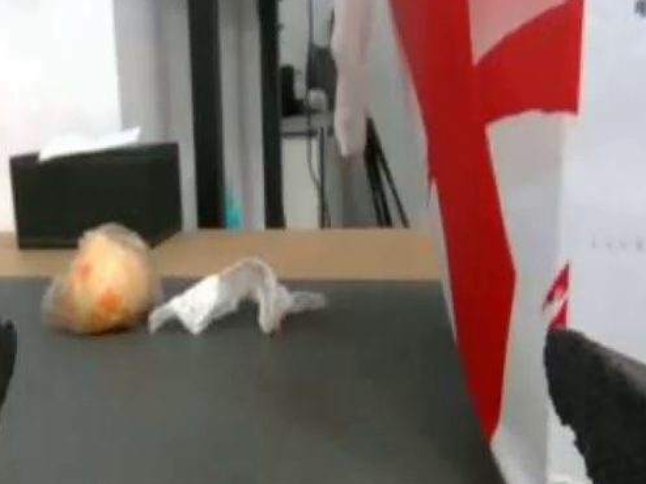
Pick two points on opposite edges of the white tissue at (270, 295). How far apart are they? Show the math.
Real size ≈ 12.5 cm
Edge pixels: (174, 297), (323, 295)
Size in pixels = √((323 - 174)² + (297 - 295)²) = 149 px
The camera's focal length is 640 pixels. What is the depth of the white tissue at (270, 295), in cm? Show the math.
Distance from the camera = focal length · real size / size in pixels = 640 · 12.5 / 149 = 53.7 cm
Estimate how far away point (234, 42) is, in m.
1.27
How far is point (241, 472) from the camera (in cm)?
33.2
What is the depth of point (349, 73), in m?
0.33
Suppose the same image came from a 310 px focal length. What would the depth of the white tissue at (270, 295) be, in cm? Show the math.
Distance from the camera = focal length · real size / size in pixels = 310 · 12.5 / 149 = 26.0 cm
